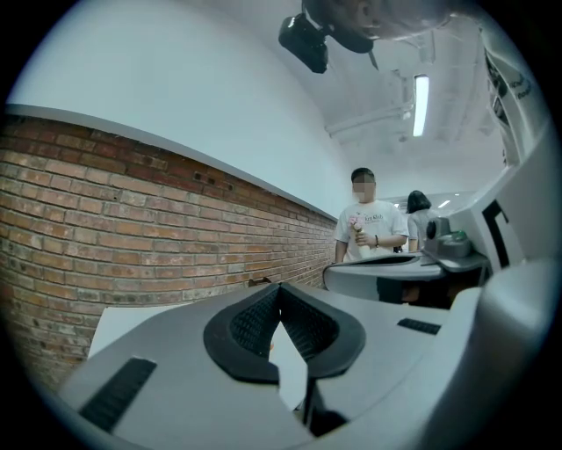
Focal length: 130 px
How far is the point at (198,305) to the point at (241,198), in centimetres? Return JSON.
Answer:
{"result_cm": 74.9}
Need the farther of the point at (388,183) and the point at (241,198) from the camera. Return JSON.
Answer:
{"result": "point at (388,183)"}
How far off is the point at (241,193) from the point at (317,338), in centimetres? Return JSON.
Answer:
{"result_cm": 79.0}
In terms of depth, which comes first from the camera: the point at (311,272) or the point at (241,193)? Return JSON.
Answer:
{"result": "point at (241,193)"}
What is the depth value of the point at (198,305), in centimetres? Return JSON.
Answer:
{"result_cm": 6.9}
